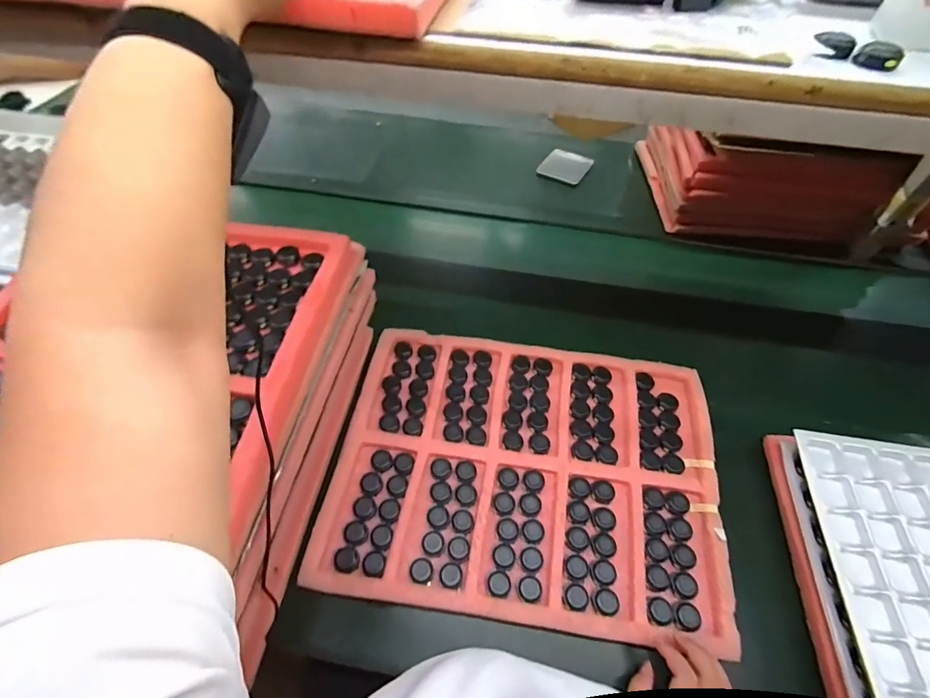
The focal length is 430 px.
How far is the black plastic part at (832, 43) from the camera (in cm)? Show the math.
Endpoints: (814, 38), (856, 42)
Real size: about 3.4 cm
Size in the image = sqrt((856 - 814)^2 + (42 - 38)^2) = 42 px
Depth = focal length * real size / size in the image = 430 * 3.4 / 42 = 34.8 cm
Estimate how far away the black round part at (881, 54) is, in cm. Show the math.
Endpoints: (855, 52), (902, 59)
Real size: about 3.7 cm
Size in the image = sqrt((902 - 855)^2 + (59 - 52)^2) = 48 px
Depth = focal length * real size / size in the image = 430 * 3.7 / 48 = 33.1 cm
